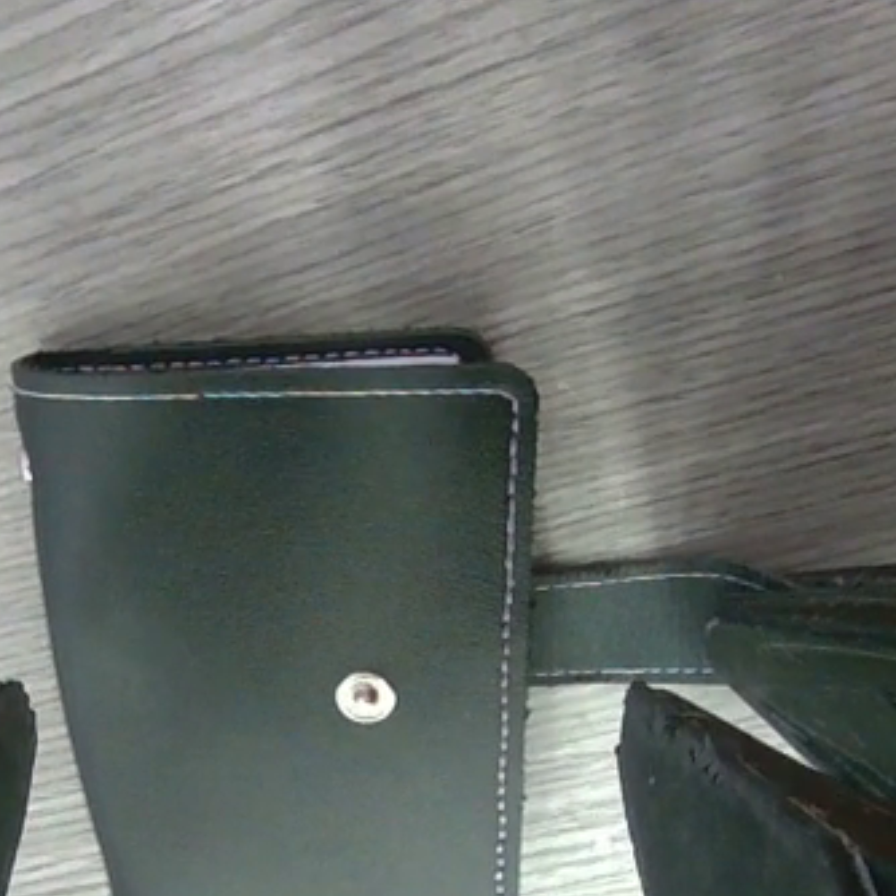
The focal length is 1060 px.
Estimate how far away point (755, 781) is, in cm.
10.6
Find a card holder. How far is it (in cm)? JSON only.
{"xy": [280, 529], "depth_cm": 15.6}
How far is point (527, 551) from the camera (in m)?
0.156
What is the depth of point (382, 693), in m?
0.166
